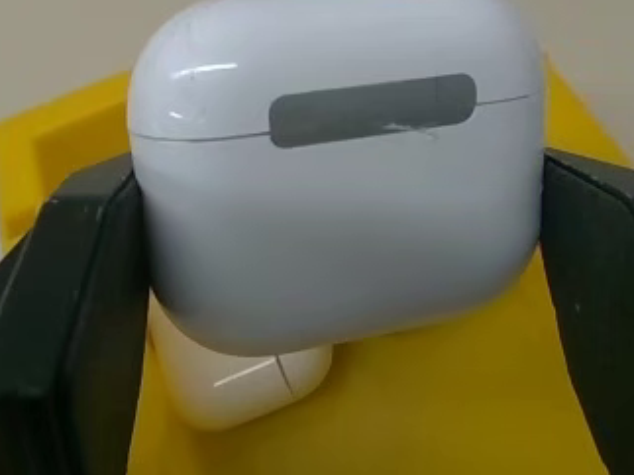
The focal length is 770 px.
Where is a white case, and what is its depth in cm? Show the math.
Location: (330, 154)
Opposite edges: (139, 185), (541, 146)
Apparent size = √((541 − 139)² + (185 − 146)²) = 404 px
True size ≈ 4.8 cm
Distance from the camera = focal length × true size ÷ apparent size = 770 × 4.8 ÷ 404 = 9.1 cm
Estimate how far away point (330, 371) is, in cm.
18.4
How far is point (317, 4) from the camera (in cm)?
8.9
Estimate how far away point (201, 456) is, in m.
0.177
